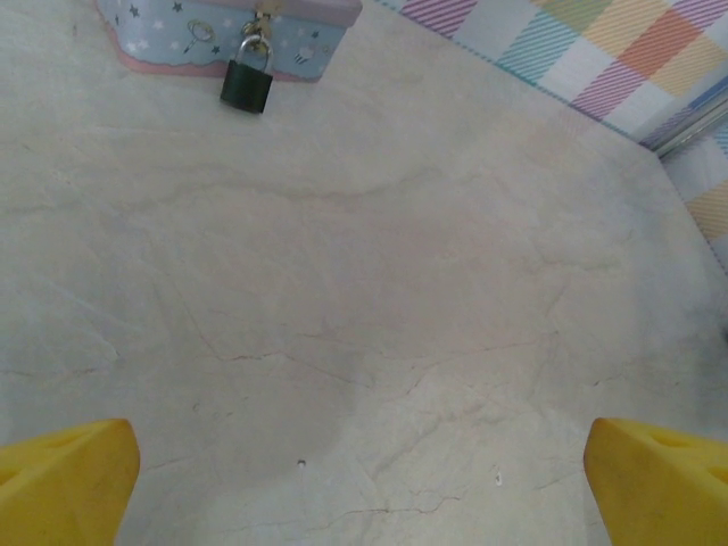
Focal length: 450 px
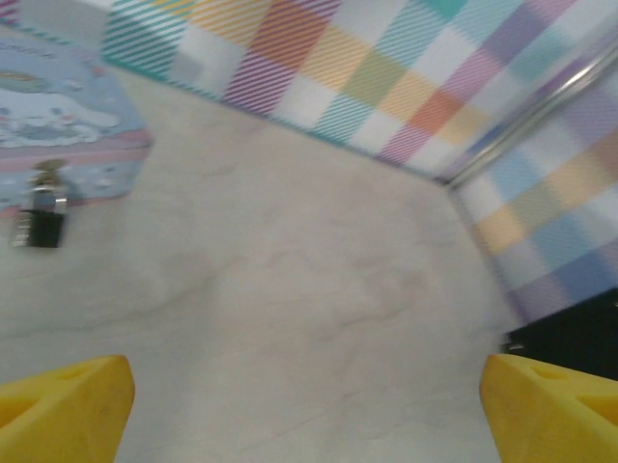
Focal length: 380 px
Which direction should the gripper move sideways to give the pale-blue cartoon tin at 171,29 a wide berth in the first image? right
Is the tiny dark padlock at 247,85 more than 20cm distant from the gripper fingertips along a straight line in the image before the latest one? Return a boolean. true
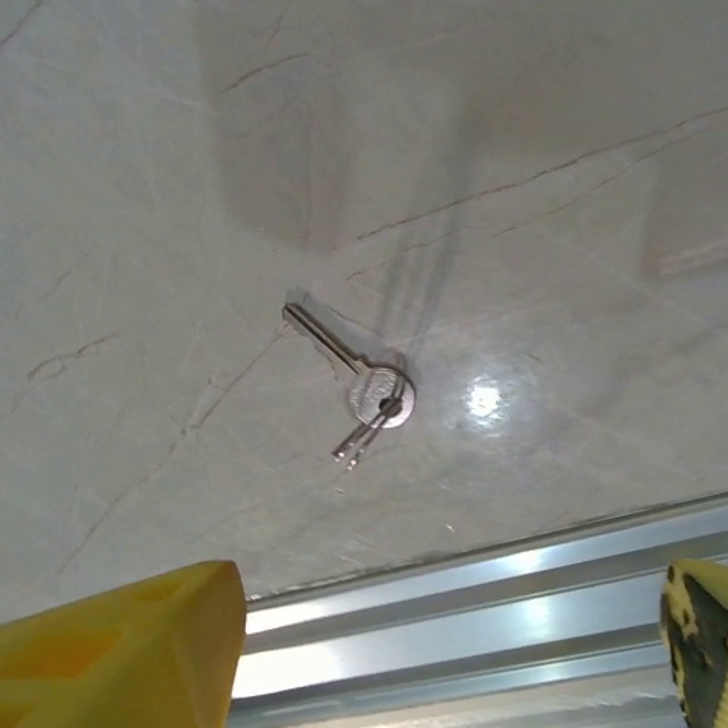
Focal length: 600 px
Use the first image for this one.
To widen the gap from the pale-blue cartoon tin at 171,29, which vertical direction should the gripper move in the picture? down
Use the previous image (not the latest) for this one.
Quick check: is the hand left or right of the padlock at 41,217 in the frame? right
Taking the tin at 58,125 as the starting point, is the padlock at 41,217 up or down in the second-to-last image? down
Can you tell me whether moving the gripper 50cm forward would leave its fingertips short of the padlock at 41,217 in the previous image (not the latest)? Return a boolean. false
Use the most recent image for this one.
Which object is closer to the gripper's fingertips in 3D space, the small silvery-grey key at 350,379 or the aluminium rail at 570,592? the small silvery-grey key
